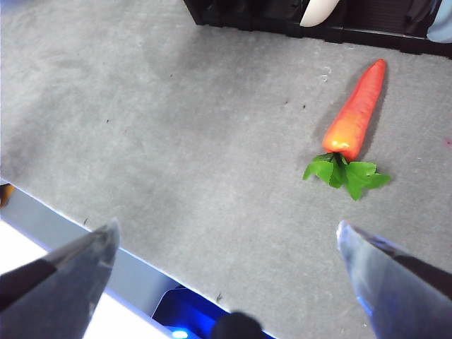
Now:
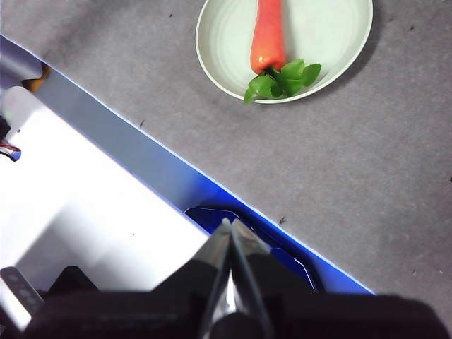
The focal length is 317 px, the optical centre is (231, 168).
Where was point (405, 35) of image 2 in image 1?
[300, 113]
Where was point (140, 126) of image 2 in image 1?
[84, 223]
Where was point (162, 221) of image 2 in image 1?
[109, 317]
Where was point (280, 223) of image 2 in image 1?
[217, 300]
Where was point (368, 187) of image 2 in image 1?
[289, 251]
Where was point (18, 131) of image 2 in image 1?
out of view
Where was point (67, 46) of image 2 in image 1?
[18, 159]
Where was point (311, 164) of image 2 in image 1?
[239, 237]
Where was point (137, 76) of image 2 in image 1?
[80, 178]
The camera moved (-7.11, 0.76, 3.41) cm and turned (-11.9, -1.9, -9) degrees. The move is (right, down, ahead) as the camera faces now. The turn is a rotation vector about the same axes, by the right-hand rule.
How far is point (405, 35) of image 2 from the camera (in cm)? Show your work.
Same point in image 1: (300, 113)
Lens distortion: small
With the camera's turn undone = (300, 113) rotated by (11.9, 1.9, 9) degrees = (329, 55)
Disparity in x = 329 − 405 = -76 px
Pixels from centre = 329 − 231 = 98 px
Depth = (focal length × move right − pixels from centre × move ahead) ÷ disparity = (317 × (-7.11) − 98 × 3.41) ÷ (-76) = (-2253.87 − 334.18) ÷ (-76) = -2588.05 ÷ (-76) = 34.1 cm
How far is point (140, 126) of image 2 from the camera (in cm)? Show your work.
Same point in image 1: (84, 223)
Lens distortion: small
With the camera's turn undone = (84, 223) rotated by (11.9, 1.9, 9) degrees = (96, 134)
Disparity in x = 96 − 140 = -44 px
Pixels from centre = 96 − 231 = -135 px
Depth = (focal length × move right − pixels from centre × move ahead) ÷ disparity = (317 × (-7.11) − (-135) × 3.41) ÷ (-44) = (-2253.87 − (-460.35)) ÷ (-44) = -1793.52 ÷ (-44) = 40.8 cm
